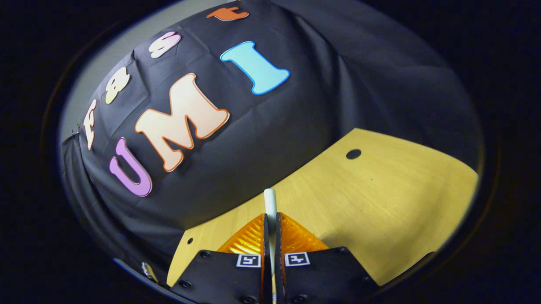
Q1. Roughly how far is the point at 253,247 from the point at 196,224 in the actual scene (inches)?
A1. Around 27.7 in.

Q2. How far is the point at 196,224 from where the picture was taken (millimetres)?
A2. Around 560 mm.

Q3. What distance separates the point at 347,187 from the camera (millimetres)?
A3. Around 319 mm.

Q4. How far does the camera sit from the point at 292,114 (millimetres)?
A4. Around 506 mm.

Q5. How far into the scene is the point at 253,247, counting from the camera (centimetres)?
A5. Around 7.5 cm.

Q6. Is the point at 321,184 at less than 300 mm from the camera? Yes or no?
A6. No.

